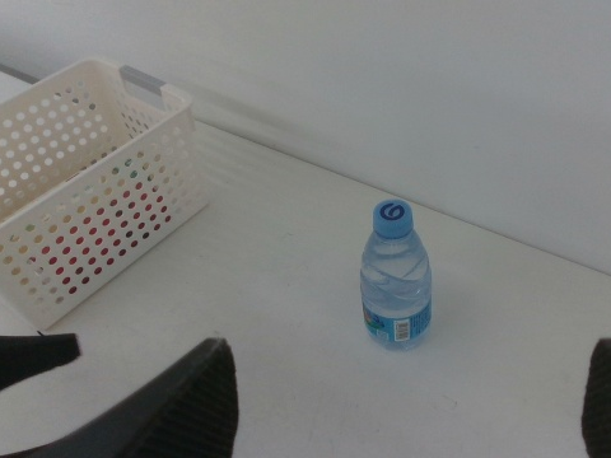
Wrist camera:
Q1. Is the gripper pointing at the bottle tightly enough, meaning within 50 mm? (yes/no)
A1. no

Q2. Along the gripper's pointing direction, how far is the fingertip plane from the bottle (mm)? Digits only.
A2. 336

